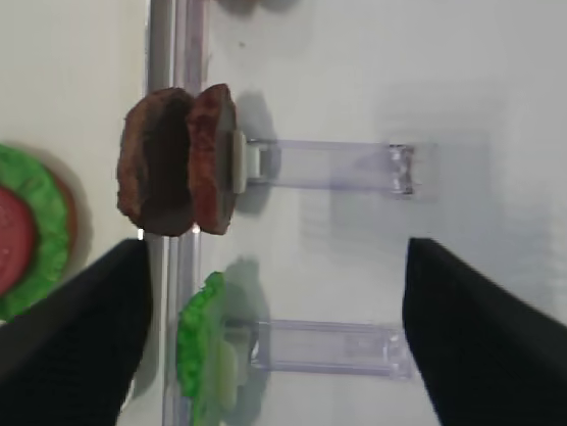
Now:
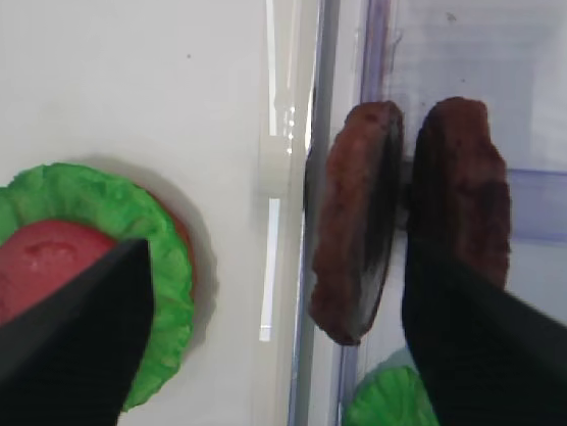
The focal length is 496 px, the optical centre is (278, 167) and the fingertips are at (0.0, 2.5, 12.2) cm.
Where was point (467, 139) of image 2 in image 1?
[201, 99]
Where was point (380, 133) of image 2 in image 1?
[160, 101]
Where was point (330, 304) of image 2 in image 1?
[125, 196]
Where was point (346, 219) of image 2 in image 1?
[129, 141]
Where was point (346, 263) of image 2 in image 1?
[130, 168]
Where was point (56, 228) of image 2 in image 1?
out of view
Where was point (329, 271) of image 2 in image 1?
[122, 174]
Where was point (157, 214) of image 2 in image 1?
[43, 174]
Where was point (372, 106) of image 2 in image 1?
[160, 89]
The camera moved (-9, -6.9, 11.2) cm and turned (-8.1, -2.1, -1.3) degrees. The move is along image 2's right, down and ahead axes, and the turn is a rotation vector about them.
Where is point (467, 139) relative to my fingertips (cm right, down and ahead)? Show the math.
In image 1: (201, 99)
Lens distortion: small
Corrected for the turn = (201, 99) rotated by (8.1, 2.1, 1.3) degrees = (220, 25)
Shift in x = 220 - 467 = -247 px
Pixels from centre = 220 - 278 = -58 px
Depth = (focal length × move right - pixels from centre × move ahead) / shift = (496 × (-9) - (-58) × 11.2) / (-247) = (-4464 - (-649.6)) / (-247) = -3814.4 / (-247) = 15.4 cm
Right of the camera = (x - centre x) × depth / focal length = (467 - 278) × 15.4 / 496 = 5.9 cm
Down from the camera = (y - centre y) × depth / focal length = (139 - 167) × 15.4 / 496 = -0.9 cm
From the fingertips = (right, down, depth) - fingertips = (5.9, -0.9, 15.4) - (0.0, 2.5, 12.2) = (5.9, -3.4, 3.2) cm
Would closing now pinch that exact spot? no
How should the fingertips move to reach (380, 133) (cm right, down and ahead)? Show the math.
In image 1: (160, 101)
Lens distortion: small
Corrected for the turn = (160, 101) rotated by (8.1, 2.1, 1.3) degrees = (178, 26)
Shift in x = 178 - 380 = -202 px
Pixels from centre = 178 - 278 = -100 px
Depth = (focal length × move right - pixels from centre × move ahead) / shift = (496 × (-9) - (-100) × 11.2) / (-202) = (-4464 - (-1120)) / (-202) = -3344 / (-202) = 16.6 cm
Right of the camera = (x - centre x) × depth / focal length = (380 - 278) × 16.6 / 496 = 3.4 cm
Down from the camera = (y - centre y) × depth / focal length = (133 - 167) × 16.6 / 496 = -1.1 cm
From the fingertips = (right, down, depth) - fingertips = (3.4, -1.1, 16.6) - (0.0, 2.5, 12.2) = (3.4, -3.6, 4.4) cm
Would closing now pinch that exact spot? no
